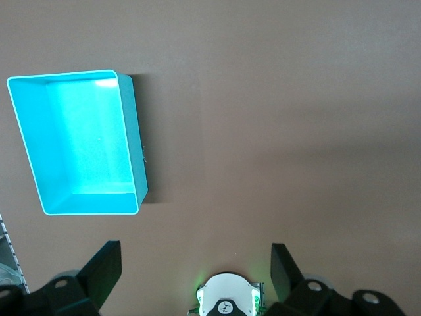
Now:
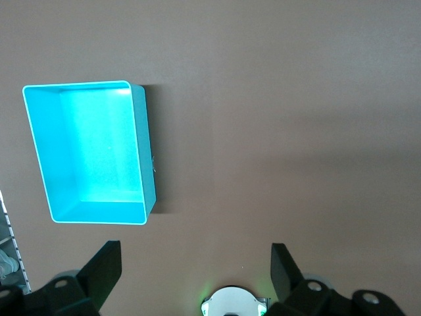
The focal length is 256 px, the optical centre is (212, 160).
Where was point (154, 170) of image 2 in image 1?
[144, 160]
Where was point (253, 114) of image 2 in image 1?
[242, 101]
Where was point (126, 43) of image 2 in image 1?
[111, 32]
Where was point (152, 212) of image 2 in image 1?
[144, 202]
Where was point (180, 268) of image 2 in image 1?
[174, 257]
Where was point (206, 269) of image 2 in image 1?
[200, 257]
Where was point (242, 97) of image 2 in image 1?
[230, 84]
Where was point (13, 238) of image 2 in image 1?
[6, 234]
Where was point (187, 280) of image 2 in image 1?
[181, 268]
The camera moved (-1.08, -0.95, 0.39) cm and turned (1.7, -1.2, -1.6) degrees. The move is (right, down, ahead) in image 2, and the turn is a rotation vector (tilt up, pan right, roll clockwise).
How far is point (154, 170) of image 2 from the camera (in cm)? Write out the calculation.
Match in image 1: (144, 160)
Lens distortion: small
With the camera's turn undone = (144, 160) rotated by (-1.7, 1.2, 1.6) degrees = (150, 166)
Parallax in x = 150 − 154 = -4 px, too small to triangulate
Estimated depth ≈ 65.8 cm
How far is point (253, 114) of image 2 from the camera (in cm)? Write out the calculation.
Match in image 1: (242, 101)
Lens distortion: small
With the camera's turn undone = (242, 101) rotated by (-1.7, 1.2, 1.6) degrees = (249, 110)
Parallax in x = 249 − 253 = -4 px, too small to triangulate
Estimated depth ≈ 59.5 cm
